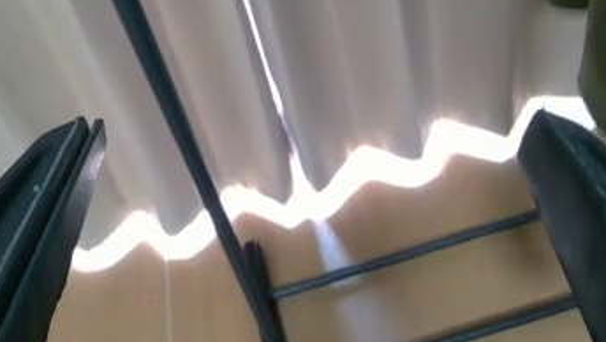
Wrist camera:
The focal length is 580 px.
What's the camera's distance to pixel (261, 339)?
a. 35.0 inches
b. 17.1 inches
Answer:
a.
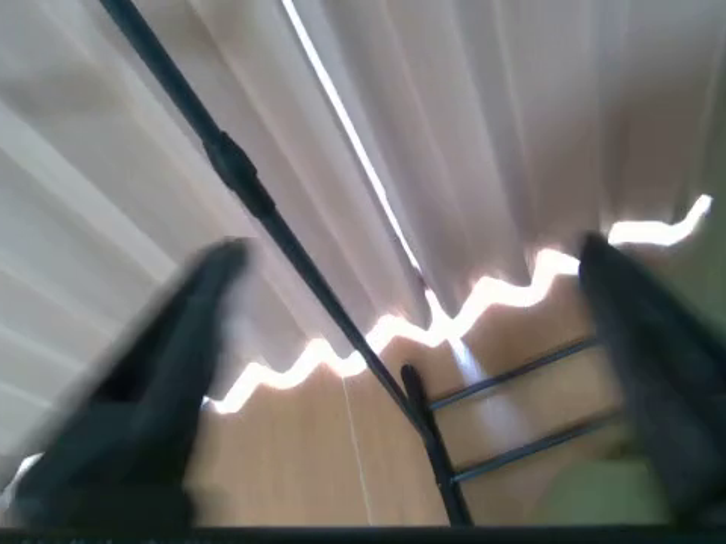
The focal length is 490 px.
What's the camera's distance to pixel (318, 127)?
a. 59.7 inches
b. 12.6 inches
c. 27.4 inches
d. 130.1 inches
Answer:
c.
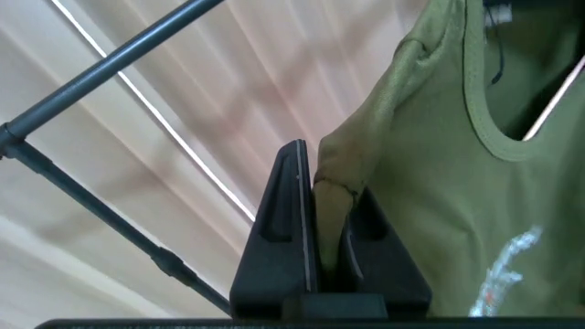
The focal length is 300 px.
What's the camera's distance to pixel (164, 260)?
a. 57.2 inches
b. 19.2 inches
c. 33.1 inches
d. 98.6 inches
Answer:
b.
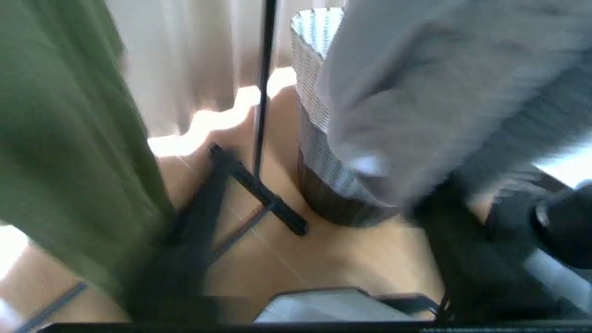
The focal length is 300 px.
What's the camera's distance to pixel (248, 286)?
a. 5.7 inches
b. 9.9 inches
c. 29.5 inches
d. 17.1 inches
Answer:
c.
